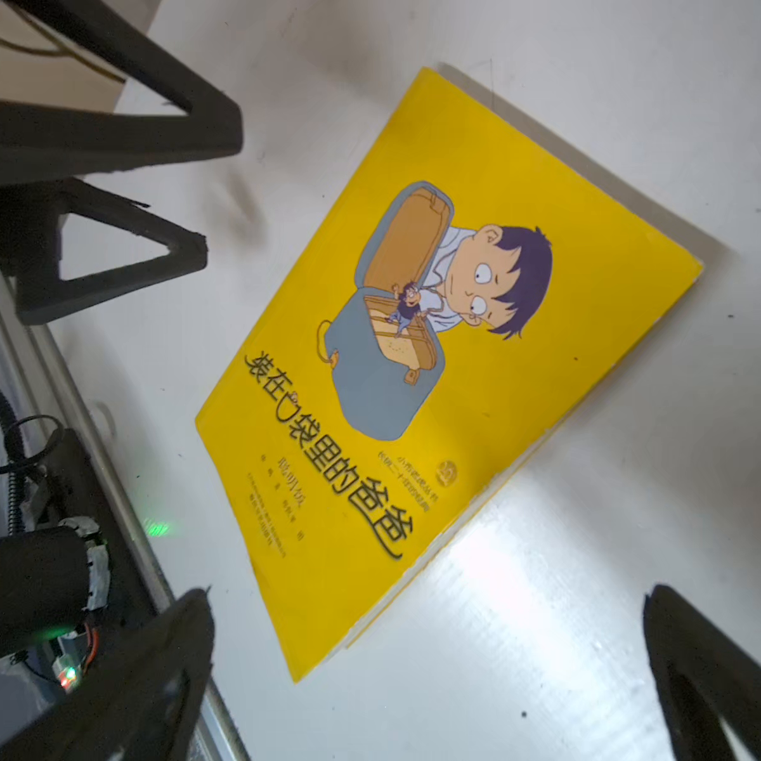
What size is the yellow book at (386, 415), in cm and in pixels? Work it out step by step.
Physical span ≈ 22.4 cm
Edge pixels: (261, 591), (565, 166)
Apparent span = √((565 − 261)² + (591 − 166)²) = 523 px
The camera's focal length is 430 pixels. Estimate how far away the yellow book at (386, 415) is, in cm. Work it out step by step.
Distance from the camera = focal length × physical span ÷ apparent span = 430 × 22.4 ÷ 523 = 18.4 cm
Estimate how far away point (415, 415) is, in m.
0.179
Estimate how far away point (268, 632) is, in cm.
22.1
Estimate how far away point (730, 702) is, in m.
0.069
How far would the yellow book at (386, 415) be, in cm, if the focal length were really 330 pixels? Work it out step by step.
Distance from the camera = focal length × physical span ÷ apparent span = 330 × 22.4 ÷ 523 = 14.1 cm
